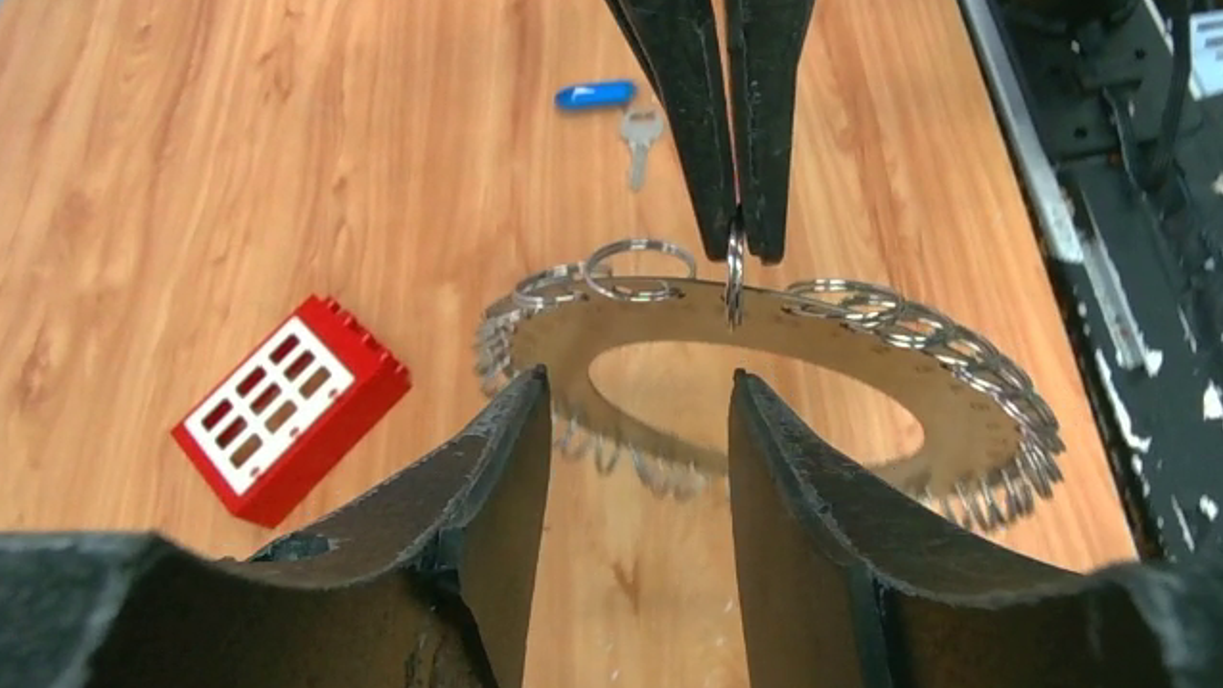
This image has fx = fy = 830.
Is the red block at (319, 382) more than 30 millimetres wide?
[a] Yes [b] No
=> a
To get the small silver key to the red block at (319, 382), which way does it have to go in the frame: down or up?
[a] up [b] down
=> b
Toward the small silver key: must the red block at (319, 382) shift left or right in the frame?
[a] left [b] right
=> b
